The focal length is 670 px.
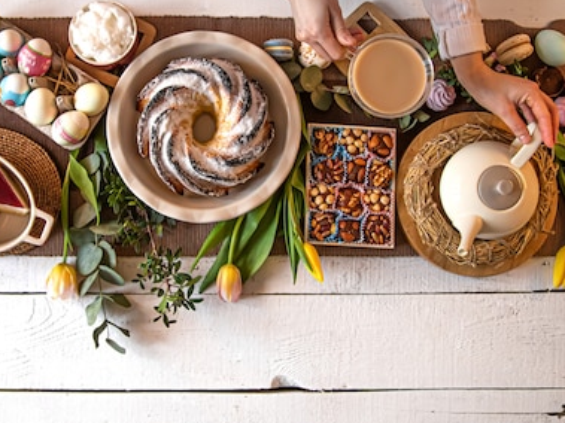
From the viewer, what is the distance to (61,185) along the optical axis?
1186 millimetres

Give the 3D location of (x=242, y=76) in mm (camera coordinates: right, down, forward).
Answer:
(-68, -228, 1125)

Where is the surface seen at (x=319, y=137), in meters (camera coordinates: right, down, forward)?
(0.07, -0.13, 1.22)

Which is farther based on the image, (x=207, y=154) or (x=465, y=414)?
(x=465, y=414)

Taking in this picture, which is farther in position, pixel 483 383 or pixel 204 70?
pixel 483 383

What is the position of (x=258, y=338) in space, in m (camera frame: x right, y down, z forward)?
(-0.05, 0.24, 1.25)

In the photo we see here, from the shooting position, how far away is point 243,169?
1.11 m

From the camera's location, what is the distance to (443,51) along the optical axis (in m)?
1.17

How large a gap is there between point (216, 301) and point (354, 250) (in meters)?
0.27

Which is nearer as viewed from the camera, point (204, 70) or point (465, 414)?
point (204, 70)

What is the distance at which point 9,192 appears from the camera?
1.11m

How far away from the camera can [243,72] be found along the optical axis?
1.15 m

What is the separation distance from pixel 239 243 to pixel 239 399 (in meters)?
0.30

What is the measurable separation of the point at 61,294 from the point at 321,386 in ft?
1.66

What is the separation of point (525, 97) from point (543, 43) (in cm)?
22

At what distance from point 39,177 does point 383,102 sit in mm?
627

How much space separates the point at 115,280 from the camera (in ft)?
3.88

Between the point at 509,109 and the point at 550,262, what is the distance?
34cm

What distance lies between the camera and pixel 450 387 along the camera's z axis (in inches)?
51.2

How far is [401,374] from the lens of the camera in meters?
1.29

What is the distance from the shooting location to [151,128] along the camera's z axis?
1089 mm
